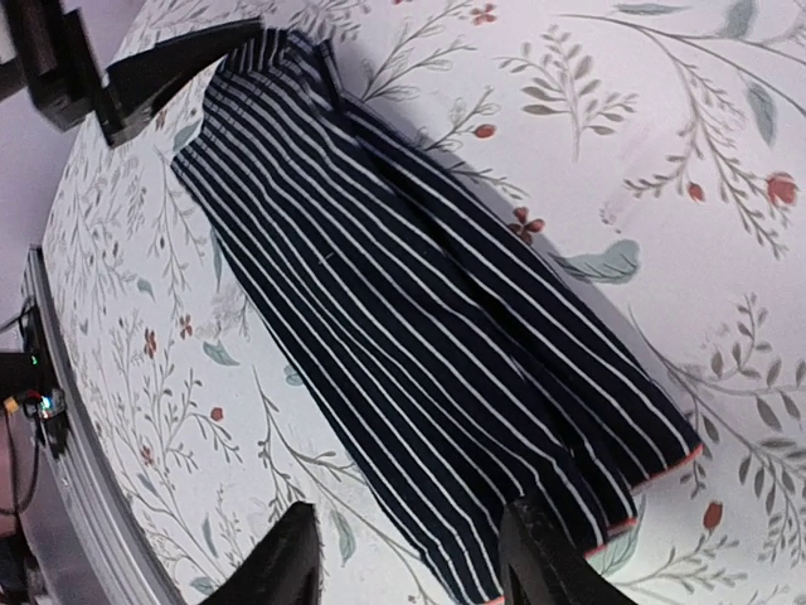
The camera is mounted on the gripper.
- What offset, measured in the gripper's frame, separates the fingertips from the striped cloth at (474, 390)? Round it.
- right: 2 cm; up: 1 cm; forward: 4 cm
